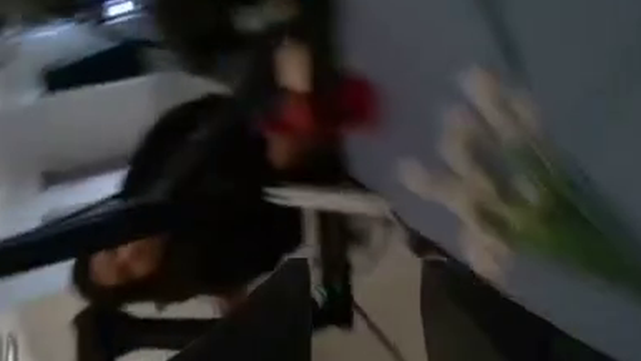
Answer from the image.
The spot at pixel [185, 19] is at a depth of 28.8 cm.
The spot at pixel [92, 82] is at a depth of 540.3 cm.
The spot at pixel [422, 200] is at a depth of 55.5 cm.
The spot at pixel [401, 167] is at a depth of 57.9 cm.
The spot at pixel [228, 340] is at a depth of 7.2 cm.
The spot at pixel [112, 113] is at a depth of 553.9 cm.
